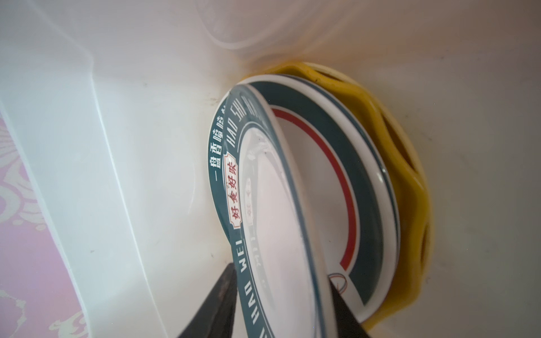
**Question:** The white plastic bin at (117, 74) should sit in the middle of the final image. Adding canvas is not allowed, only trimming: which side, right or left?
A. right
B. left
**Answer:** A

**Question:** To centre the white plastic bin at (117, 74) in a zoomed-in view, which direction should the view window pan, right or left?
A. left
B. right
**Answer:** A

